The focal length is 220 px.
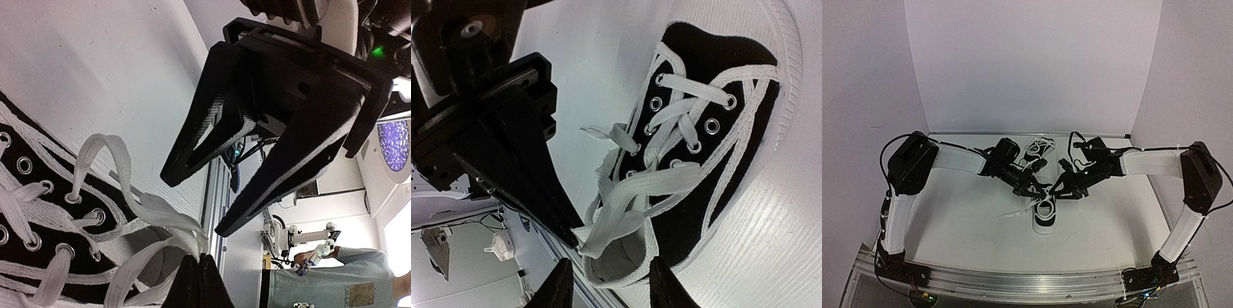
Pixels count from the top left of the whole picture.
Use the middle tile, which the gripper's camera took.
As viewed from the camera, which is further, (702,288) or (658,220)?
(702,288)

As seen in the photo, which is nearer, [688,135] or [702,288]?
[688,135]

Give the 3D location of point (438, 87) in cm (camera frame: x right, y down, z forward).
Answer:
(-6.2, -2.4, 6.0)

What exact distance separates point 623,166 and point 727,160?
5.8 cm

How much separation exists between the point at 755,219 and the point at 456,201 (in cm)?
85.8

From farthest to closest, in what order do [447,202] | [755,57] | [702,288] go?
1. [447,202]
2. [702,288]
3. [755,57]

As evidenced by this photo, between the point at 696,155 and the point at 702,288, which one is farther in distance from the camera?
the point at 702,288

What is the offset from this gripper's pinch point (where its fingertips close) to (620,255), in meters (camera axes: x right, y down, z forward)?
(0.005, 0.040, 0.091)

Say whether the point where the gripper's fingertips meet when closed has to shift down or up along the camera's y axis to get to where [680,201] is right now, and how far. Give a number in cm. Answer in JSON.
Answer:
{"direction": "up", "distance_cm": 2.6}

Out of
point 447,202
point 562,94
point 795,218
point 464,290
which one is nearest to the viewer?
point 795,218

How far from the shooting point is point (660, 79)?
0.12m

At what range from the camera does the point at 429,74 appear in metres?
0.05

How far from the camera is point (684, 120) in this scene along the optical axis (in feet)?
0.38

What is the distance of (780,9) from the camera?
0.249 feet

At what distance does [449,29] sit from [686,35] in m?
0.12

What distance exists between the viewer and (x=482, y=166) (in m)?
0.09

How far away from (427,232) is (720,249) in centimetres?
100.2

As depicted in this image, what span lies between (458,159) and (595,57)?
20.2 centimetres

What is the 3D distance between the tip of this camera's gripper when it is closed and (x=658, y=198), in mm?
42

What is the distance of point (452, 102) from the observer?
0.306 feet

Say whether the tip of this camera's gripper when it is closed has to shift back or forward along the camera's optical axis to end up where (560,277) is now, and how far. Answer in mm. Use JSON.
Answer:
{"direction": "back", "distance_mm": 19}

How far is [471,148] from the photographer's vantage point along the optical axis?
0.288 feet

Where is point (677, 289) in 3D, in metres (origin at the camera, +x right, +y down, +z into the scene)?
(0.023, 0.047, 0.065)

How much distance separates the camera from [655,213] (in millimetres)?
115

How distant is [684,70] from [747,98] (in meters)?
0.04

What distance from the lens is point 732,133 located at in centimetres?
10.1

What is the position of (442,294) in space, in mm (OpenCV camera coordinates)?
(-1308, 1082, 1119)
